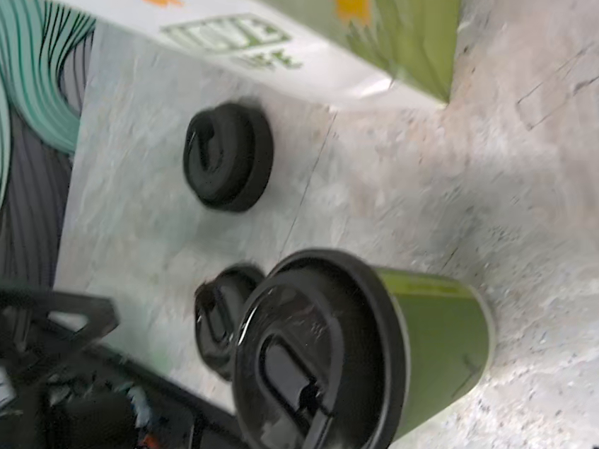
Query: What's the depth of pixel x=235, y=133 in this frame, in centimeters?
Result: 42.0
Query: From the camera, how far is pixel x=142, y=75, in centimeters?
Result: 62.3
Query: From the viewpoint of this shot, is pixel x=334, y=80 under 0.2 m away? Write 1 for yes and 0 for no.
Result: 0
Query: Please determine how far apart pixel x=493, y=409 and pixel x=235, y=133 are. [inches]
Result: 11.1
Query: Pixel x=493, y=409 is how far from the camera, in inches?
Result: 9.9
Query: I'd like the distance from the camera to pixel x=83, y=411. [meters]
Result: 0.496
